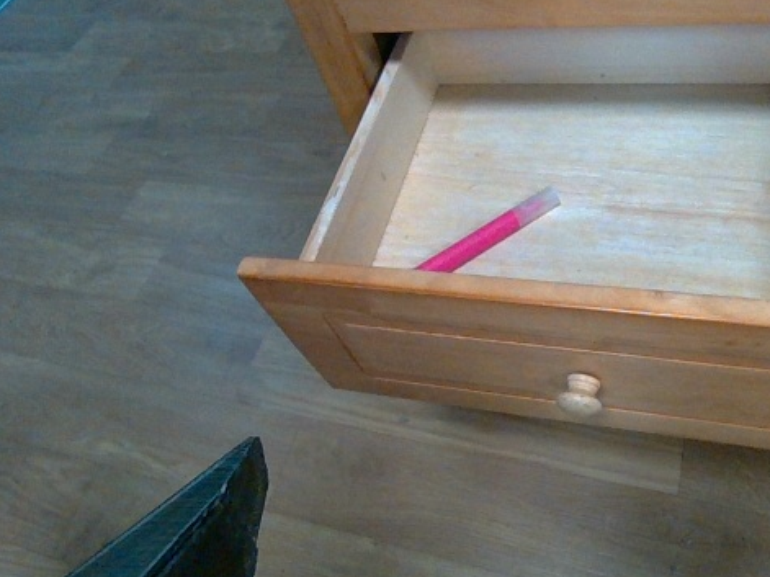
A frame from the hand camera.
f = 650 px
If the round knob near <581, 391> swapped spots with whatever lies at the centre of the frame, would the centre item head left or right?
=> right
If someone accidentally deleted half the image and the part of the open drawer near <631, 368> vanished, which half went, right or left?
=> right
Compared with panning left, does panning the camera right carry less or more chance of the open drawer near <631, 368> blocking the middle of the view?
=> more
